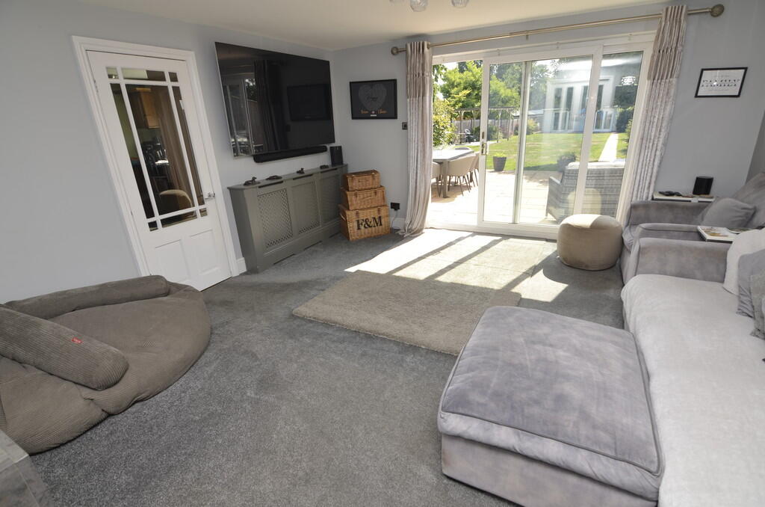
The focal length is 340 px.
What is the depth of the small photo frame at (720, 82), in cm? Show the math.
Opposite edges: (697, 82), (744, 82)
Actual size ≈ 44.3 cm
Apparent size = 744 − 697 = 47 px
Depth = focal length × actual size / apparent size = 340 × 44.3 / 47 = 320.5 cm
